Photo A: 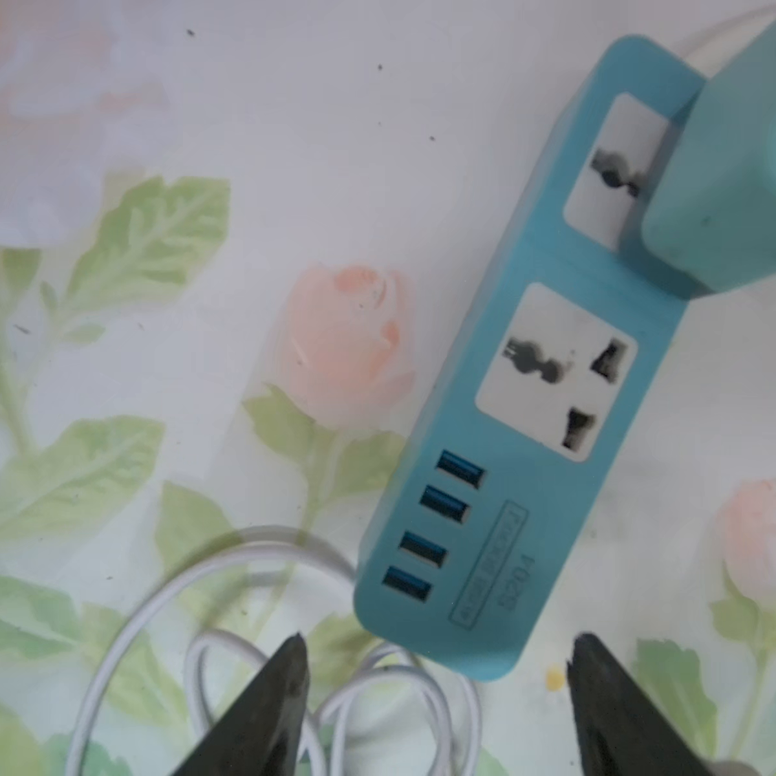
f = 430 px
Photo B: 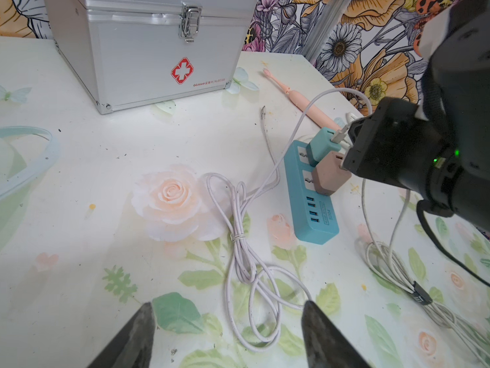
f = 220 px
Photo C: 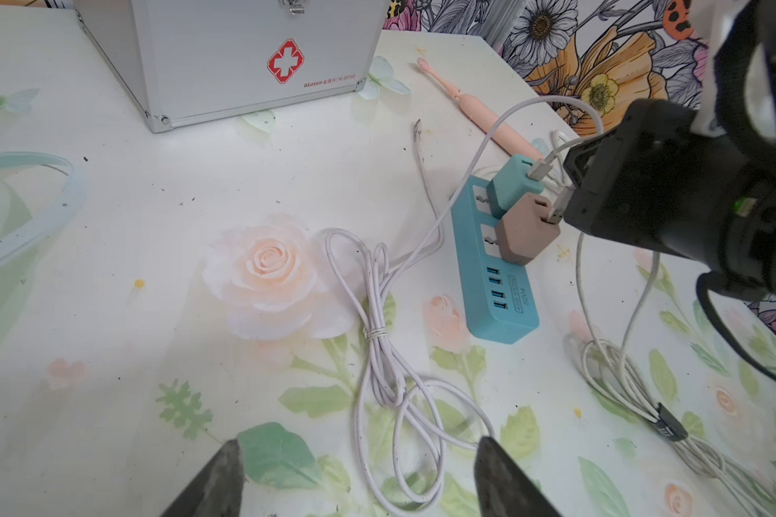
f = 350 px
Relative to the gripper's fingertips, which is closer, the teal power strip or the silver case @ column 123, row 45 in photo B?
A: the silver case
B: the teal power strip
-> B
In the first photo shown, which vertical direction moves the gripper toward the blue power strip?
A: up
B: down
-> A
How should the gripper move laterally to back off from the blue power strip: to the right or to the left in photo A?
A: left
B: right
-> A
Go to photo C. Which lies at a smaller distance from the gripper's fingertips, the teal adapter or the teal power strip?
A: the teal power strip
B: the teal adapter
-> A
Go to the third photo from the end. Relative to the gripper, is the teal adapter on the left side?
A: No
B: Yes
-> A
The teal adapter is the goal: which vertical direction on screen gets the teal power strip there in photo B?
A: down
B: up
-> B
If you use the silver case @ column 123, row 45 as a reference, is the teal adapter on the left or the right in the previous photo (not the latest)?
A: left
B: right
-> B
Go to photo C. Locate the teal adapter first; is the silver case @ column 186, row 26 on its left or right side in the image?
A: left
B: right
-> A
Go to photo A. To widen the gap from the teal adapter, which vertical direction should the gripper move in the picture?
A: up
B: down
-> B
